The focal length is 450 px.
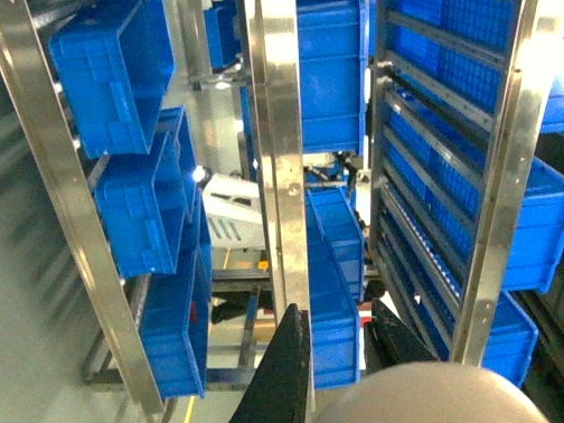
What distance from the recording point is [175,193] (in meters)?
1.705

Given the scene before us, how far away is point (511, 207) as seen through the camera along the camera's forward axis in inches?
43.80

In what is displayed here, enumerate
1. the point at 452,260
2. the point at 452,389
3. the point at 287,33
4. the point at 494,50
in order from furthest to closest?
the point at 452,260 > the point at 494,50 > the point at 287,33 > the point at 452,389

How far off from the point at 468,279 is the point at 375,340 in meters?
1.275

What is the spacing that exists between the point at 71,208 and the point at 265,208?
1.655ft

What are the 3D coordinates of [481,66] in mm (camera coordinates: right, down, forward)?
(549, -398, 1219)

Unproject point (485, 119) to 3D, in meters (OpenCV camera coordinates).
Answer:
(0.540, -0.245, 1.179)

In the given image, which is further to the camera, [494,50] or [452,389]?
[494,50]

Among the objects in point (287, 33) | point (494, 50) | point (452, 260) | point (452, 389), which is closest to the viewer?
point (452, 389)

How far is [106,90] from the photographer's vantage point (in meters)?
1.102

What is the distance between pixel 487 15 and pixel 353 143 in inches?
20.26

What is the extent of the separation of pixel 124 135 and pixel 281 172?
430 millimetres

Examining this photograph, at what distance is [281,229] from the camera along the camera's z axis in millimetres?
1177

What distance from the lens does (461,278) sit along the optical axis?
1406 millimetres

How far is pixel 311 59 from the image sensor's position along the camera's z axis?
0.966 meters

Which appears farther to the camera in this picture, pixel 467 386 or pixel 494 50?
pixel 494 50

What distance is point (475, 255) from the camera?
3.918 feet

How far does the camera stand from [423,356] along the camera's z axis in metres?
0.085

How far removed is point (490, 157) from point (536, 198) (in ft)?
0.644

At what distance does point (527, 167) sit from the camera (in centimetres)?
105.7

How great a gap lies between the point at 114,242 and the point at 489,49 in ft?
3.764

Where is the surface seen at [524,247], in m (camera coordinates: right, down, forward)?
(0.674, 0.102, 1.230)
